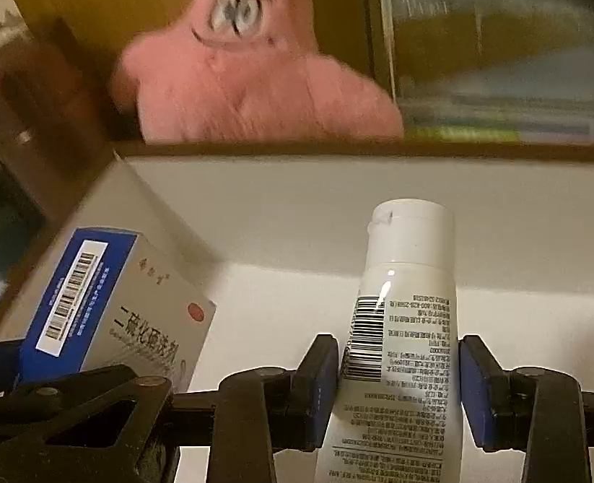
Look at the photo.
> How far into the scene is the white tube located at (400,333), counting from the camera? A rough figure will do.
131 mm
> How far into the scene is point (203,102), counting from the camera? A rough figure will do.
342 mm
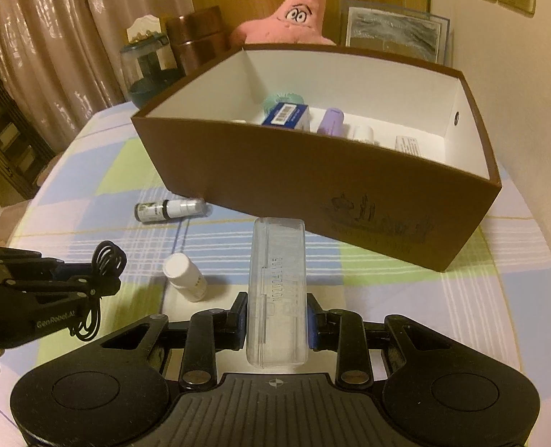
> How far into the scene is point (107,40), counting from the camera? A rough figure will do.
1005 mm
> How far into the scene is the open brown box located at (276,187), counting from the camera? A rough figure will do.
234 mm
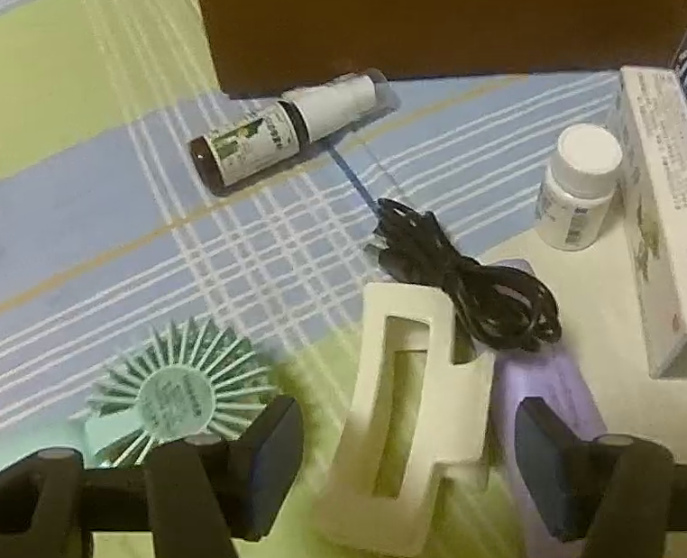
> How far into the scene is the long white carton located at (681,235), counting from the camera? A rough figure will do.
210 mm
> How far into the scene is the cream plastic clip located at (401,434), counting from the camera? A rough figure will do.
207 mm
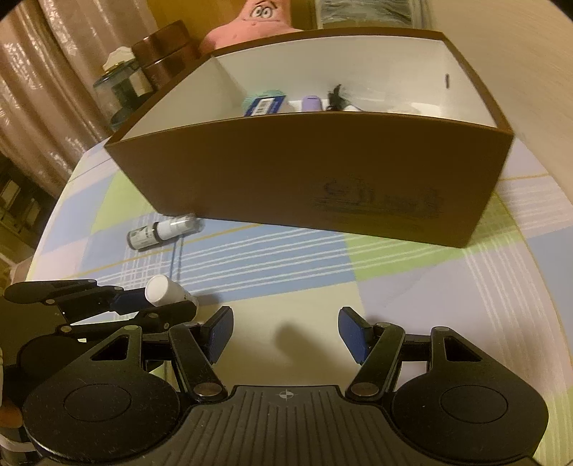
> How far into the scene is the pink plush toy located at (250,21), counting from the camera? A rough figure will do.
321 mm
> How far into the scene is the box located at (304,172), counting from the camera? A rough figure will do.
177 mm
